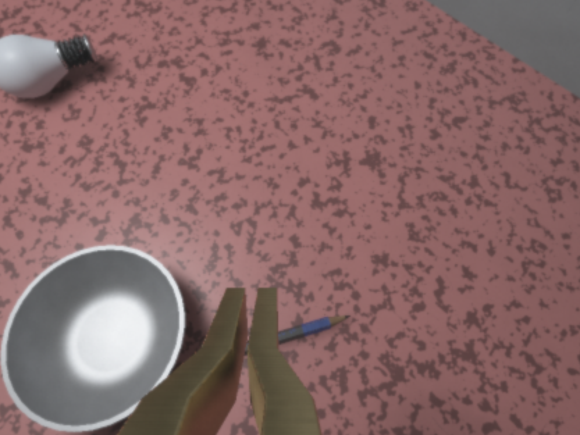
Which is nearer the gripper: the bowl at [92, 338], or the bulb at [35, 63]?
Weighing the bowl at [92, 338] against the bulb at [35, 63], the one closer to the hand is the bowl.
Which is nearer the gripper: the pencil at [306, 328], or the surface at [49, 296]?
Weighing the pencil at [306, 328] against the surface at [49, 296], the one closer to the hand is the pencil at [306, 328].
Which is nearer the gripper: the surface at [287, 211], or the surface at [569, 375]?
Weighing the surface at [287, 211] against the surface at [569, 375], the one closer to the hand is the surface at [287, 211].
